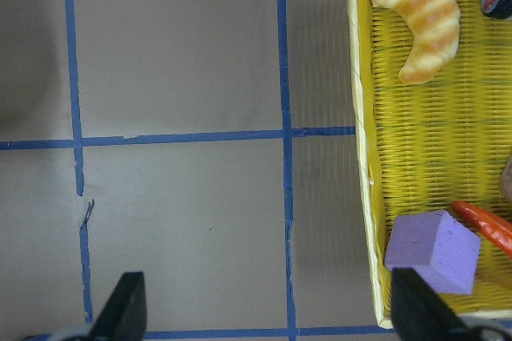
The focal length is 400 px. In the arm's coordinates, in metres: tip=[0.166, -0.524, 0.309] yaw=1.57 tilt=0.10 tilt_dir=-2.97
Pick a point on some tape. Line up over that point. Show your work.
Tape: at (21, 145)
Spot straight below the gripper: (253, 183)
Offset right in the image ≈ -0.273 m
Offset up in the image ≈ 0.051 m
Image right, in the arm's axes = (cos(yaw), sin(yaw)) = (cos(1.57), sin(1.57)) = (0.001, 1.000)
Image up, in the arm's axes = (-sin(yaw), cos(yaw)) = (-1.000, 0.001)
Move = offset right × image right + offset up × image up = -0.273 × (0.001, 1.000) + 0.051 × (-1.000, 0.001) = (-0.051, -0.273) m
New position = tip + move = (0.166, -0.524) + (-0.051, -0.273) = (0.115, -0.797) m
Distance to move = √((-0.051)² + (-0.273)²) = 0.278 m
Lined up before the move (within 0.02 m)? 0.278 ≥ 0.02, so no
